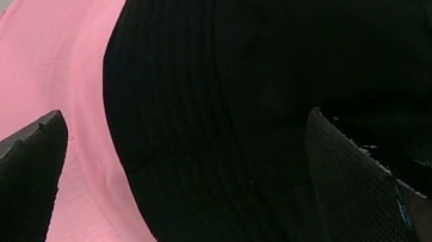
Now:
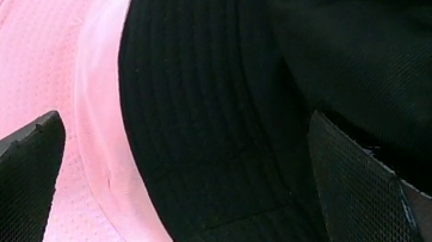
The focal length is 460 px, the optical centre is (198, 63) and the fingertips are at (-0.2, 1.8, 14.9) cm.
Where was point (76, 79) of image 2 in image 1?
[73, 86]
